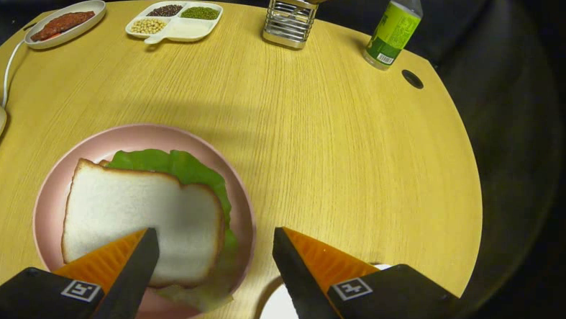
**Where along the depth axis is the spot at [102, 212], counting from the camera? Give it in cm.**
14.1 centimetres.

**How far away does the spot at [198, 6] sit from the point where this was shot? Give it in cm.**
35.6 centimetres.

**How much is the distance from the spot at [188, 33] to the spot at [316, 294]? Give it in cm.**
39.9 centimetres.

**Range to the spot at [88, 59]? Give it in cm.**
24.5 centimetres.

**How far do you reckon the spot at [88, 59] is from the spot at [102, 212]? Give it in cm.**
30.3 centimetres.

